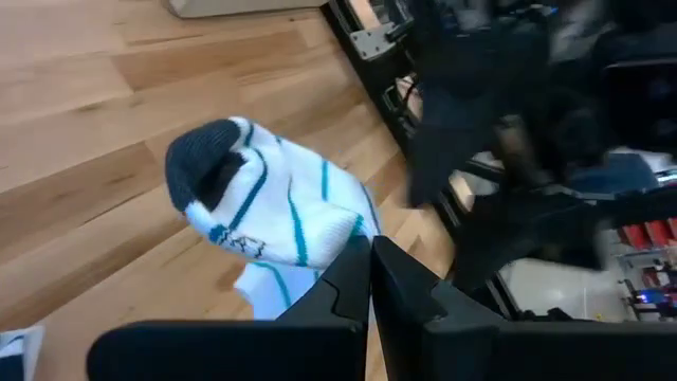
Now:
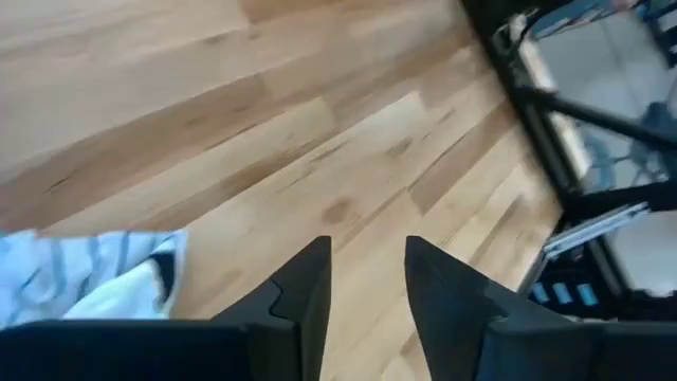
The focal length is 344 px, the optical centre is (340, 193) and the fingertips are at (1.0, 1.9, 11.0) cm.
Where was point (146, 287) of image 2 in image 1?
out of view
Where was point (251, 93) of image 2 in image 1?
[133, 161]
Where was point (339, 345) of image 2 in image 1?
out of view
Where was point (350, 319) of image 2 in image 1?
out of view
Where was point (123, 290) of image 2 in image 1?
out of view
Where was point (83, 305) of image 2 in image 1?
out of view
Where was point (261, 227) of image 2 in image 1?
[145, 303]
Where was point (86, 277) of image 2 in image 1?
out of view
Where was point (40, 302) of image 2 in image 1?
out of view
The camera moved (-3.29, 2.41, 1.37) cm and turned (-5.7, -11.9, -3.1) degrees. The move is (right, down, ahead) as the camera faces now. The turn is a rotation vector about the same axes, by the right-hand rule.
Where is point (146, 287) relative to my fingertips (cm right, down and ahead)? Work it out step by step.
Match in image 1: out of view, so can't triangulate
Estimated depth ≈ 21.4 cm
Right of the camera = (x - centre x) · depth / focal length = (146 - 340) · 21.4 / 344 = -12.1 cm
Down from the camera = (y - centre y) · depth / focal length = (287 - 193) · 21.4 / 344 = 5.8 cm
Offset = (right, down, depth) - fingertips = (-12.1, 5.8, 21.4) - (1.0, 1.9, 11.0) = (-13.1, 3.9, 10.4) cm
Between the fingers? no
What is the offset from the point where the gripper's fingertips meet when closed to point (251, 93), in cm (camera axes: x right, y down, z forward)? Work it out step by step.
Match in image 1: (133, 161)
Lens distortion: small
Corrected for the turn = (133, 161) rotated by (5.7, 11.9, 3.1) degrees = (221, 122)
Disparity in x = 221 - 251 = -30 px
Pixels from centre = 221 - 340 = -119 px
Depth = (focal length · move right - pixels from centre · move ahead) / disparity = (344 · (-3.29) - (-119) · 1.37) / (-30) = (-1131.76 - (-163.03)) / (-30) = -968.73 / (-30) = 32.3 cm
Right of the camera = (x - centre x) · depth / focal length = (251 - 340) · 32.3 / 344 = -8.4 cm
Down from the camera = (y - centre y) · depth / focal length = (93 - 193) · 32.3 / 344 = -9.4 cm
Offset = (right, down, depth) - fingertips = (-8.4, -9.4, 32.3) - (1.0, 1.9, 11.0) = (-9.4, -11.3, 21.3) cm
Between the fingers? no
